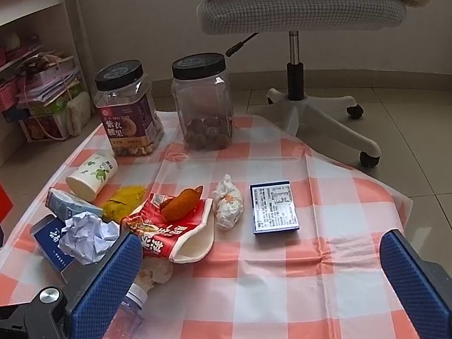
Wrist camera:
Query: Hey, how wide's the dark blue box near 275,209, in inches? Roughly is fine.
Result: Edge to edge, the dark blue box near 275,209 spans 2 inches.
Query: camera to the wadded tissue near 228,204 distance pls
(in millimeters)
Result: The camera sees the wadded tissue near 228,204 at a depth of 377 millimeters.
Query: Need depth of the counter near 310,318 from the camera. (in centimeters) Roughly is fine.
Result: The distance from the camera to the counter near 310,318 is 27 centimeters.
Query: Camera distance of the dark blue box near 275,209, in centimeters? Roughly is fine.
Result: Measured from the camera, the dark blue box near 275,209 is 38 centimeters away.
